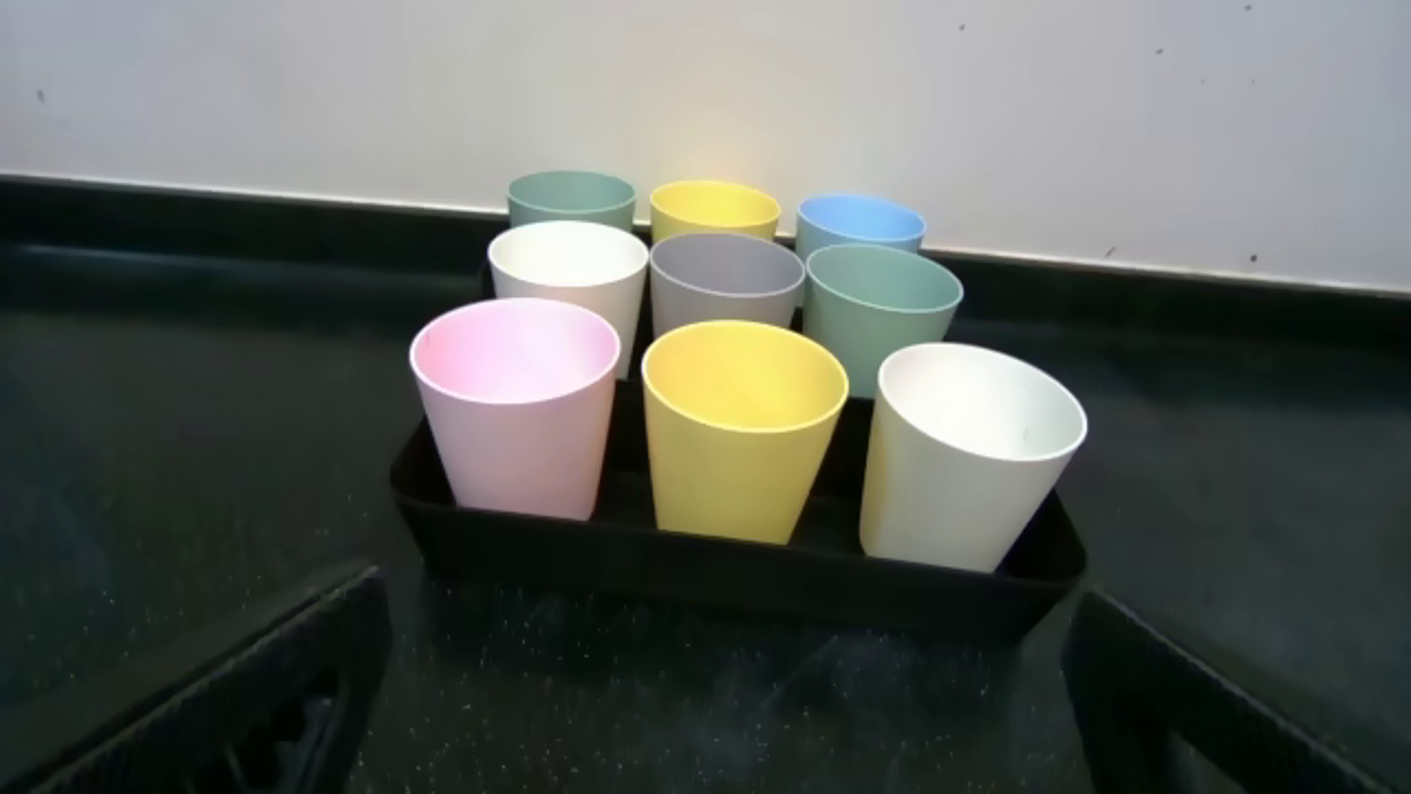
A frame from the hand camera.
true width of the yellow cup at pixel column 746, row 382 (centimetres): 6.4
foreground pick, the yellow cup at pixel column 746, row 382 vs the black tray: black tray
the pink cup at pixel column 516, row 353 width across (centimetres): 6.8
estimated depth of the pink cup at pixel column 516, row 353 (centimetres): 29.5
